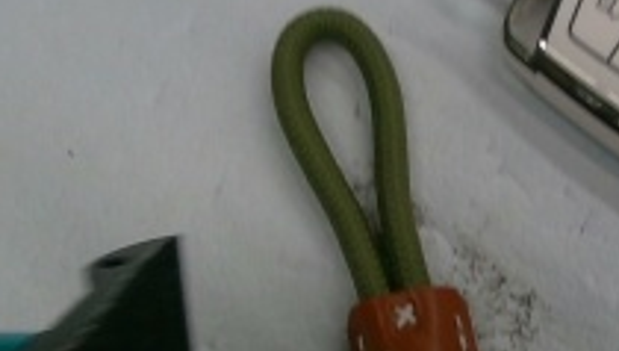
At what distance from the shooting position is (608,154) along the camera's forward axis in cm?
13.1

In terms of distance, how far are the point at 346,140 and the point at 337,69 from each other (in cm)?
1.8

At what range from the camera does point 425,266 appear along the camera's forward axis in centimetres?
12.7

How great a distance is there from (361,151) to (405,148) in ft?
0.033

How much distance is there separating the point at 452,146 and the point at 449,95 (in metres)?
0.012

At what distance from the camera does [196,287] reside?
13.7cm

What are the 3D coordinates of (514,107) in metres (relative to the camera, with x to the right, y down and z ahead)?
(0.045, -0.015, 0.138)

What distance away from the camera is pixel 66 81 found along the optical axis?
0.160 m

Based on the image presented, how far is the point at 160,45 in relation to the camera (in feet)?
0.523

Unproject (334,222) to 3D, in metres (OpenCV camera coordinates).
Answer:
(0.005, 0.010, 0.133)

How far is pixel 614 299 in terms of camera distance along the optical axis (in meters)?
0.120

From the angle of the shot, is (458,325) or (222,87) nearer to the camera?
(458,325)

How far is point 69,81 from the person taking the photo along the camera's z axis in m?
0.160

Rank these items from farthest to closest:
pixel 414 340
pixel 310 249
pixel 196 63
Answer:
pixel 196 63 → pixel 310 249 → pixel 414 340

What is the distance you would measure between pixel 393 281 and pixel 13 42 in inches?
4.32

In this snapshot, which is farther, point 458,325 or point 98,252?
point 98,252

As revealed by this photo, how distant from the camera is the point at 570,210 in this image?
5.05 inches

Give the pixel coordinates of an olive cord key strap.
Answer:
(343, 157)
